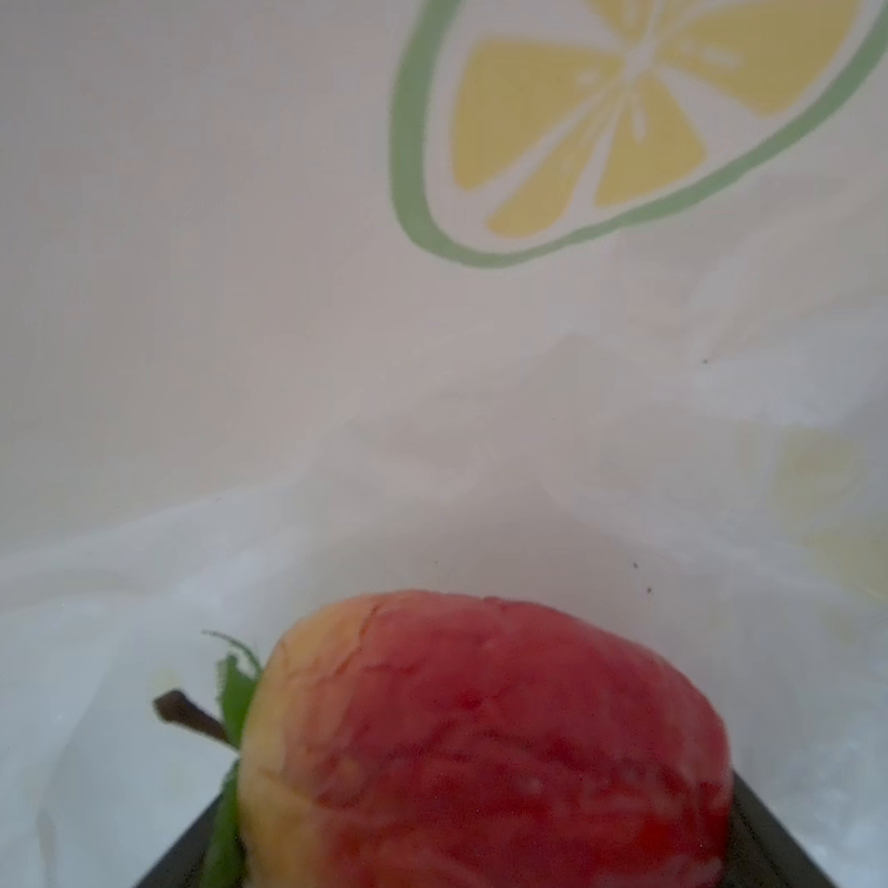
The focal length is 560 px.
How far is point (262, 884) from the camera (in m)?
0.071
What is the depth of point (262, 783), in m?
0.074
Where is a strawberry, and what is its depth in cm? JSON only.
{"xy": [486, 783], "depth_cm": 7.0}
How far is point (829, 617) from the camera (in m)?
0.116
